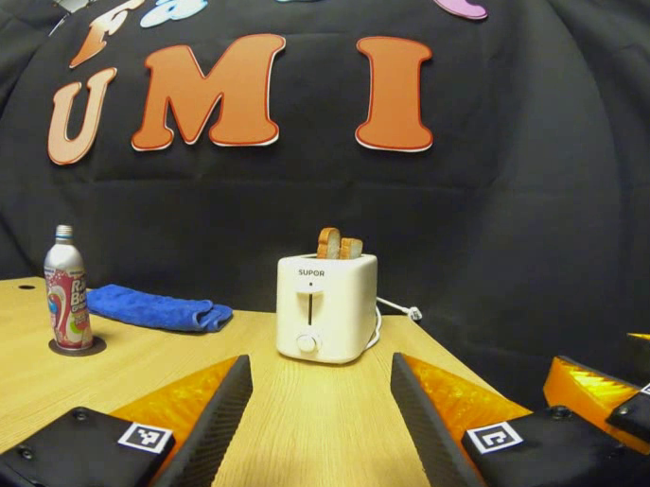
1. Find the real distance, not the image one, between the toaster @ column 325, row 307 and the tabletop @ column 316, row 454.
23.2 cm
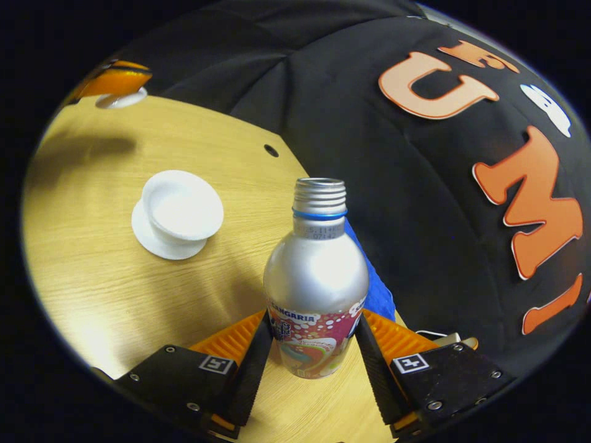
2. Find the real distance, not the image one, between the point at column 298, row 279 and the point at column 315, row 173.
52.3 cm
